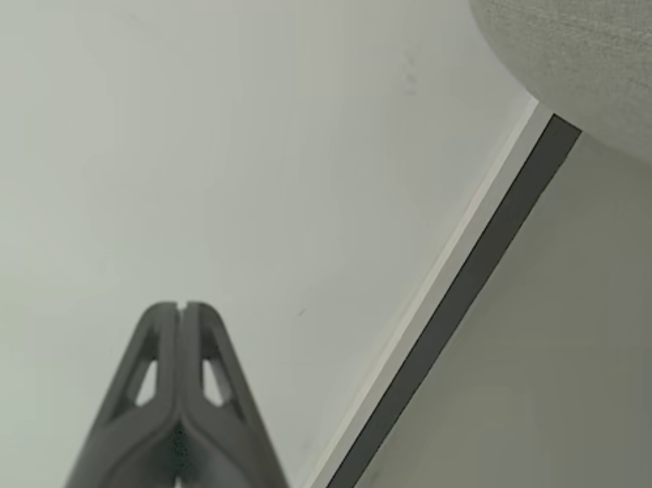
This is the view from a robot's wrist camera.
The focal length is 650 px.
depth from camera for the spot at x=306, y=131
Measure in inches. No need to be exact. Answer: 26 in.
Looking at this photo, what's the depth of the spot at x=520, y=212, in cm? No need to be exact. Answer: 78 cm.
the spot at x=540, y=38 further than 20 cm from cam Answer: Yes.
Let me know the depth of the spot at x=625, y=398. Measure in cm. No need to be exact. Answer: 62 cm.
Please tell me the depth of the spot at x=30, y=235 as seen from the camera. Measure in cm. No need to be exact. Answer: 63 cm.
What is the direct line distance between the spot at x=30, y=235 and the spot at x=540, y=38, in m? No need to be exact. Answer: 0.51 m.
